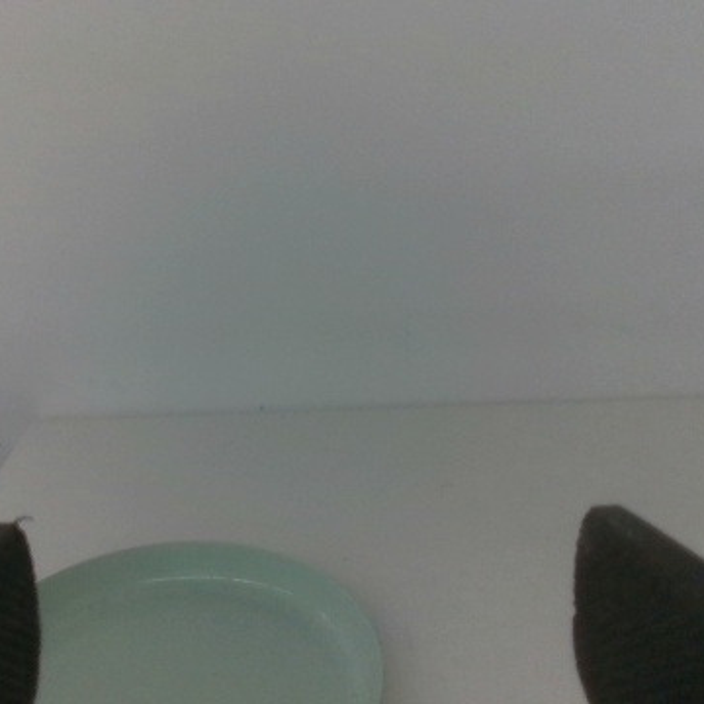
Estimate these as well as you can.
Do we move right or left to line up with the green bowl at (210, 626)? left
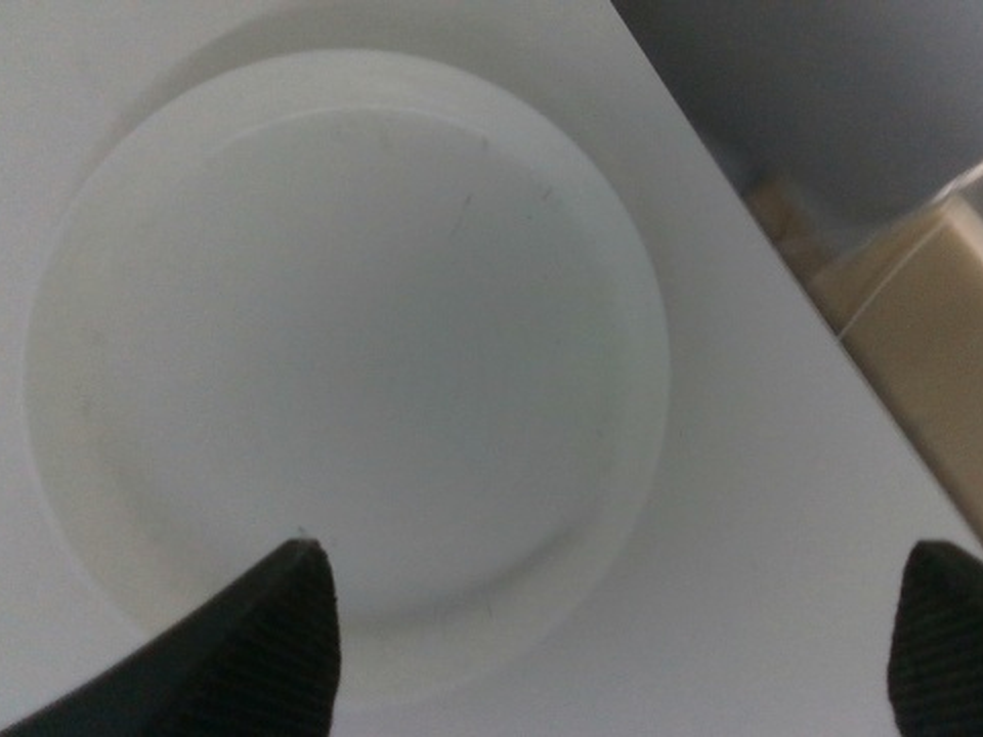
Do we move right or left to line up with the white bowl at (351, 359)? left
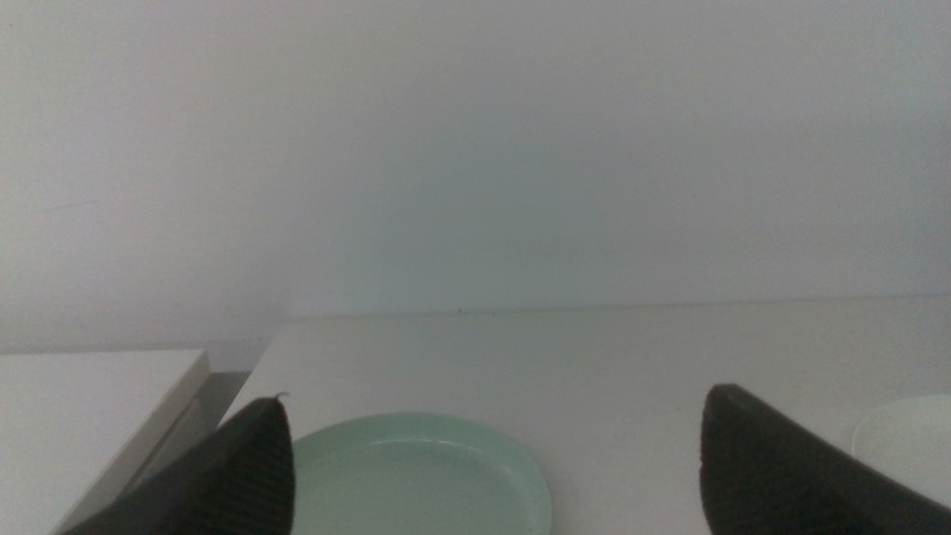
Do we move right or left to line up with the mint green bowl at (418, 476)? left
